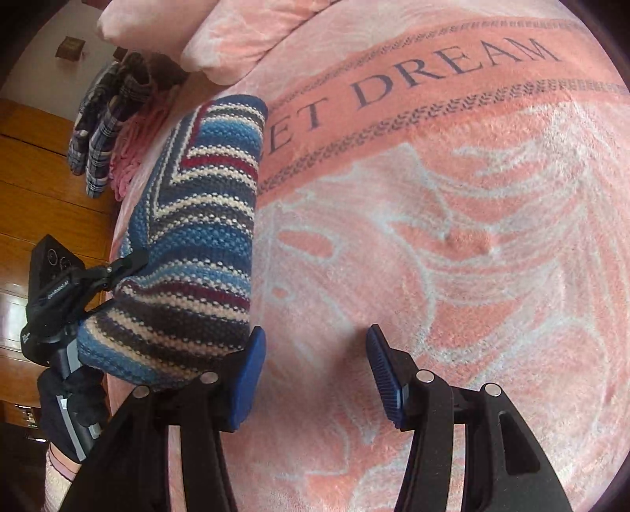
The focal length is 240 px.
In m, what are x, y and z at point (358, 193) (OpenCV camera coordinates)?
(0.025, -0.043, 0.135)

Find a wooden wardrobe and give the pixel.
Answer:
(39,177)

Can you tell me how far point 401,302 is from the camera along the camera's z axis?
111mm

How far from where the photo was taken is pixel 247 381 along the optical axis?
0.084 metres

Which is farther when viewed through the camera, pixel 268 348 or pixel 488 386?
pixel 268 348

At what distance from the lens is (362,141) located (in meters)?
0.140

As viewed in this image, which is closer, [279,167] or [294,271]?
[294,271]

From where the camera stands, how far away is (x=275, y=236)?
0.542ft

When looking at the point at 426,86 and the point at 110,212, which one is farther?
the point at 110,212

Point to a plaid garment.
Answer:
[106,118]

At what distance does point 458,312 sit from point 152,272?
0.183 meters

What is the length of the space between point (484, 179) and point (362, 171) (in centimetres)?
7.2

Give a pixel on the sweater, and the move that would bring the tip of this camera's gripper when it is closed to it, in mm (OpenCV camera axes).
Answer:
(197, 244), offset (-74, -50, 7)

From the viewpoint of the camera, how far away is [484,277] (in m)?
0.089

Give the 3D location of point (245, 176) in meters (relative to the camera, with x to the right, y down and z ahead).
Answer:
(-0.051, -0.067, 0.165)

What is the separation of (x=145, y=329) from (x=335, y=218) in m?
0.134

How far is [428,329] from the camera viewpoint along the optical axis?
0.101 m

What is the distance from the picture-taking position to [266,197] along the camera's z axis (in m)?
0.180

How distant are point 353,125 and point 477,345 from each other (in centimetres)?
15.5

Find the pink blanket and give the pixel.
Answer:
(453,256)

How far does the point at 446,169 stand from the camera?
0.106 metres
